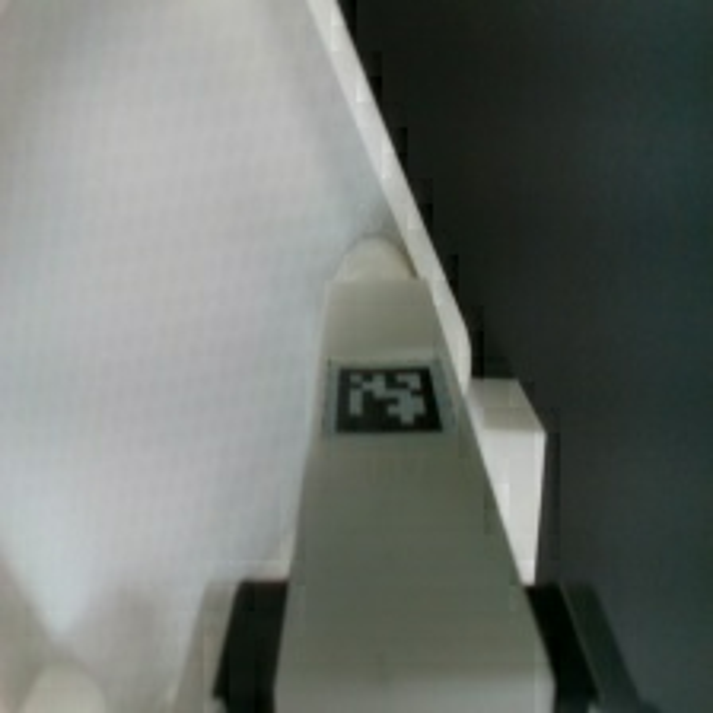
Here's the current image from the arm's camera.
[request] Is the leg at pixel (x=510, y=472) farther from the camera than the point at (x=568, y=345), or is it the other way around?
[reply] the point at (x=568, y=345)
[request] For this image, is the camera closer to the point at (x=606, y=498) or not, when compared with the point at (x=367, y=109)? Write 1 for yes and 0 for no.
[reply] 0
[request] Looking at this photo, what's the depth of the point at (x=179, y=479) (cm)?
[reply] approximately 19.6 centimeters
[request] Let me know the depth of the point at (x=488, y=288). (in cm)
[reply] approximately 18.6 centimeters
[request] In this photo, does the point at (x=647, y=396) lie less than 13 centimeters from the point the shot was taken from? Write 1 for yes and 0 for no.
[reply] 0
